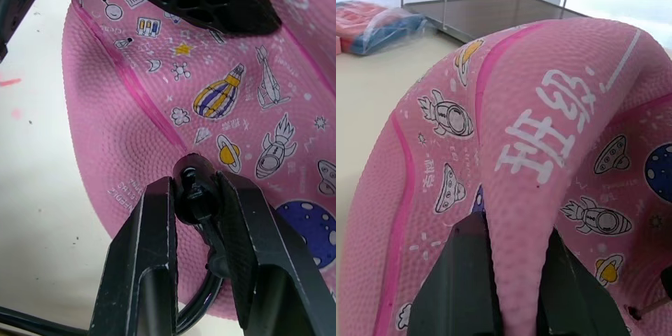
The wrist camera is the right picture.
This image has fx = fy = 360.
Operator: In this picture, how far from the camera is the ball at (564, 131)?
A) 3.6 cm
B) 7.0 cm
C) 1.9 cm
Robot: B
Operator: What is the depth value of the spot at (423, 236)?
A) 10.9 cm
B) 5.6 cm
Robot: A
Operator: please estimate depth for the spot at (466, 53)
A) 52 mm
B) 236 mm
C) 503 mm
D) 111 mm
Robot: D
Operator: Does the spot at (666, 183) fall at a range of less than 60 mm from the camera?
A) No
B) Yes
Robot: A
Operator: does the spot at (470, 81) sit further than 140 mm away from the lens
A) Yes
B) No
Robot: B
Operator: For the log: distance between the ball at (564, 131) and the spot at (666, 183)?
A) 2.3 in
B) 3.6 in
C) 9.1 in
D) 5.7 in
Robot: B
